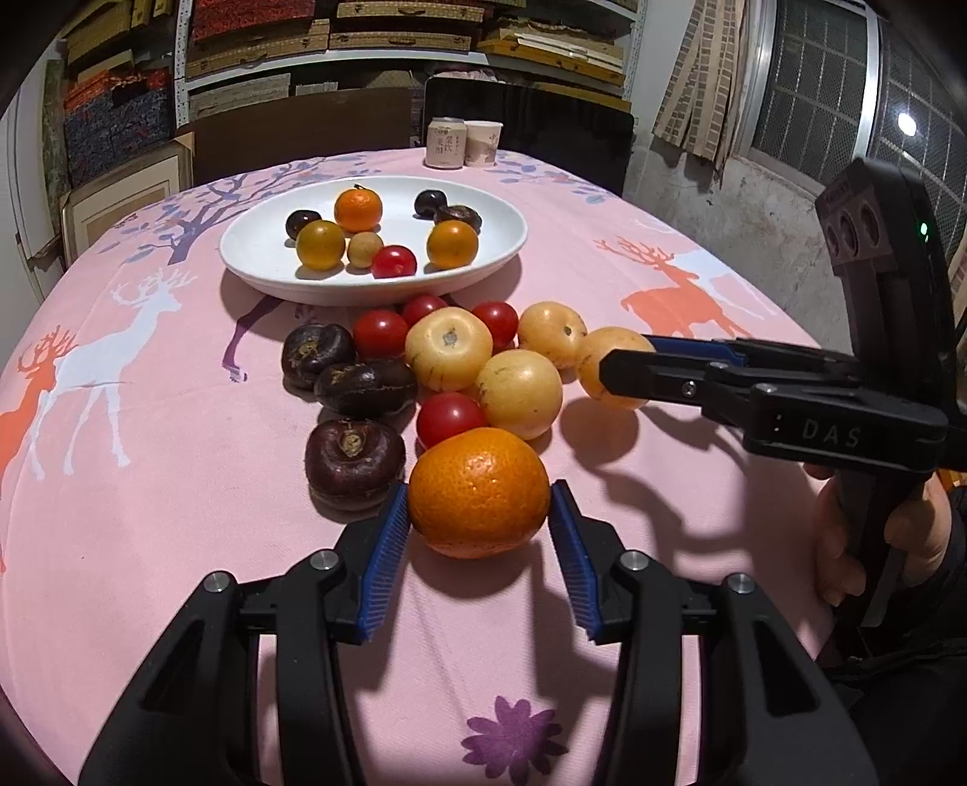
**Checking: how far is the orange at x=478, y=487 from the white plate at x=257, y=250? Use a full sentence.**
The distance of the orange at x=478, y=487 from the white plate at x=257, y=250 is about 28.6 centimetres.

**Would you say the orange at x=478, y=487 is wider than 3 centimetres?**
yes

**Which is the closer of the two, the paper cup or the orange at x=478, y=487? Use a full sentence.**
Weighing the paper cup against the orange at x=478, y=487 for camera distance, the nearer is the orange.

